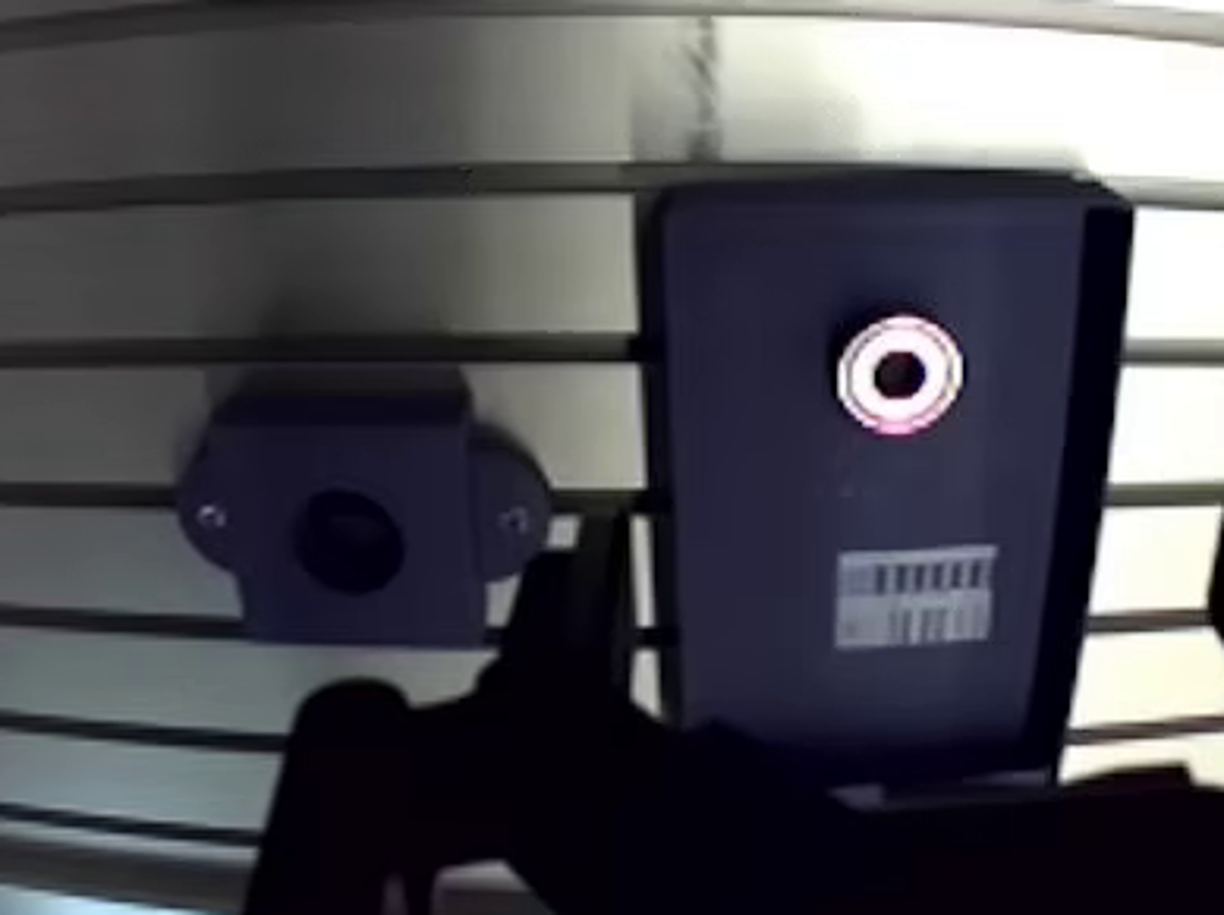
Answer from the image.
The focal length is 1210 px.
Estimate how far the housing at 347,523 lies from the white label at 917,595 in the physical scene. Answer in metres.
0.177 metres
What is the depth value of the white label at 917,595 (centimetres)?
37.6 centimetres
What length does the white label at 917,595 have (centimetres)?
5.1 centimetres
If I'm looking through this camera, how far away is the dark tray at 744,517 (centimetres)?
36.2 centimetres
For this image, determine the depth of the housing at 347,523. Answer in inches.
13.6 inches
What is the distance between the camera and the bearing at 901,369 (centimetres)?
34.1 centimetres
